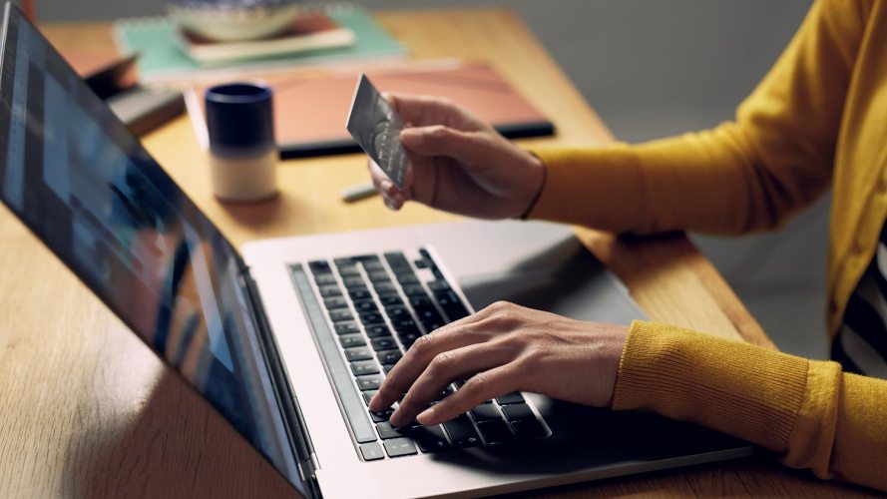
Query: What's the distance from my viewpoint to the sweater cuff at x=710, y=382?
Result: ~93.9 centimetres.
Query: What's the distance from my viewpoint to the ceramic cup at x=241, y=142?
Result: ~122.8 centimetres.
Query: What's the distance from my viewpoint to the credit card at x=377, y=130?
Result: ~110.1 centimetres.
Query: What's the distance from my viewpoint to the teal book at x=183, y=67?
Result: ~152.9 centimetres.
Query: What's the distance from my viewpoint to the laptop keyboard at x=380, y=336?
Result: ~101.9 centimetres.
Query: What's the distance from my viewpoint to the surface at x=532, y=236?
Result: ~119.8 centimetres.
